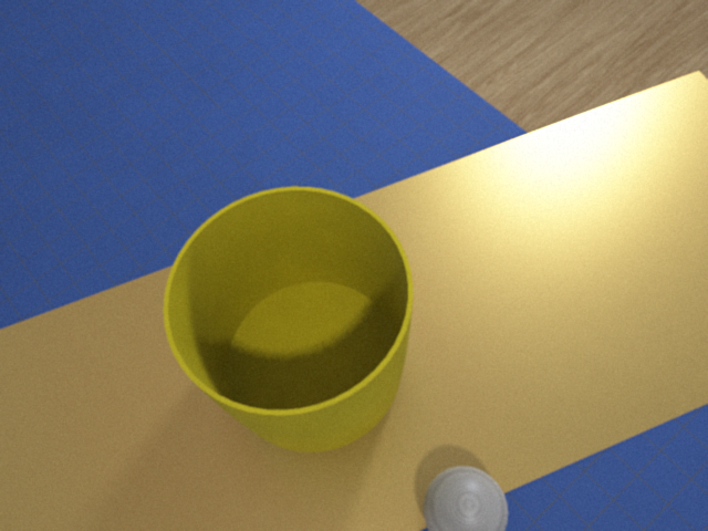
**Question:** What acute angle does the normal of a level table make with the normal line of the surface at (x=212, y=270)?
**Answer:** 88 degrees

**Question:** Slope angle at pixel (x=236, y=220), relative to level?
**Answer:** 89 degrees

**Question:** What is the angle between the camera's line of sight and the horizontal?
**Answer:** 62 degrees

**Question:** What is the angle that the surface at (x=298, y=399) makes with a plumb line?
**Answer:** 90 degrees

